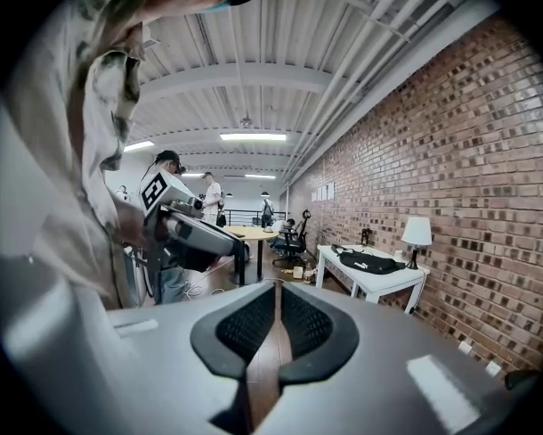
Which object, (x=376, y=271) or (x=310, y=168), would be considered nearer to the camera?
(x=376, y=271)

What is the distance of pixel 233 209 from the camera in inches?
211.93

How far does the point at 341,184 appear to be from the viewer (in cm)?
192.1

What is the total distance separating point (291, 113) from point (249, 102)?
0.84 metres

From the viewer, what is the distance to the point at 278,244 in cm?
253.4

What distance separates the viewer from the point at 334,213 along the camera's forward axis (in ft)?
7.03

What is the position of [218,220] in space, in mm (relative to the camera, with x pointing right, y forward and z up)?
(-1228, 3007, -72)

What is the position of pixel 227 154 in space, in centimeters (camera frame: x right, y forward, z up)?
(-164.9, 461.0, 232.2)

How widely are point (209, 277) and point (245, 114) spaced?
3.13 meters

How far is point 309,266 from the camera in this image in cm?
223.1

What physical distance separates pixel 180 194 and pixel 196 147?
504.0 cm

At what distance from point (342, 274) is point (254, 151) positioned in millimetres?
4395

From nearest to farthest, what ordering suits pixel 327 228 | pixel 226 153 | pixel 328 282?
1. pixel 328 282
2. pixel 327 228
3. pixel 226 153

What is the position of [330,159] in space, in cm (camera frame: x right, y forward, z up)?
(111.9, 229.6, 111.6)

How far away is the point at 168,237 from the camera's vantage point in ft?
0.58

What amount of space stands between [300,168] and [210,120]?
3174 millimetres

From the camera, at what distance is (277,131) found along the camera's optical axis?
2927mm

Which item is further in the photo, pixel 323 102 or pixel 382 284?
pixel 323 102

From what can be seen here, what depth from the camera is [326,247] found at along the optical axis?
49.07 inches

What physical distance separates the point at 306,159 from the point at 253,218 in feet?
9.30

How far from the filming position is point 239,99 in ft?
6.26

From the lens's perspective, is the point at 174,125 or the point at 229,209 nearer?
the point at 174,125

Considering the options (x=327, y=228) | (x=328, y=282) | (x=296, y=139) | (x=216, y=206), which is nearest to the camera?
(x=328, y=282)
